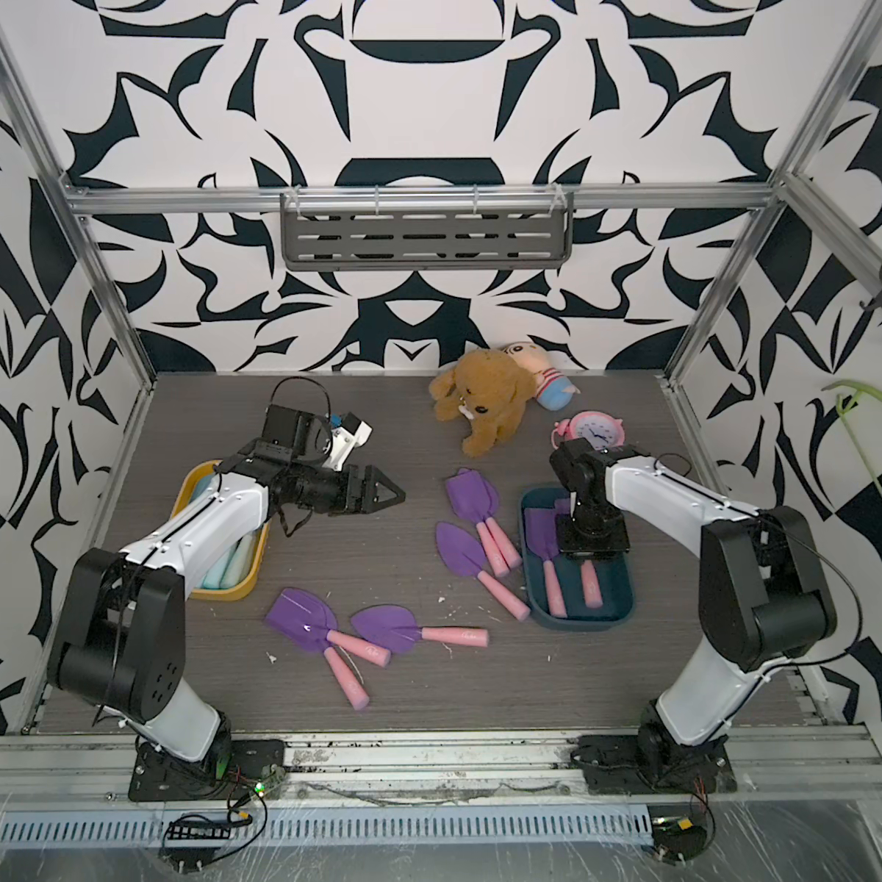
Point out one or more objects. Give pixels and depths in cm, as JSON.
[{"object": "brown plush dog", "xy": [489, 391], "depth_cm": 97.0}, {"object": "small pig doll", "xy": [556, 391], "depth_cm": 111.9}]
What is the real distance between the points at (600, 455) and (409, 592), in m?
0.40
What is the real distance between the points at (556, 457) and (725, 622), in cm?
35.1
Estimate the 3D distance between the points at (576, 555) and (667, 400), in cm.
55.8
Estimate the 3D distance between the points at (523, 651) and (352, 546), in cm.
32.4
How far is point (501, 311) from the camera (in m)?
1.15
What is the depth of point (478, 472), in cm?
102.6
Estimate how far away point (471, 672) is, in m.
0.84
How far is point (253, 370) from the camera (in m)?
1.26
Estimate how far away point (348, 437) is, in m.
0.81
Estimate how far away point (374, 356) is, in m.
1.24
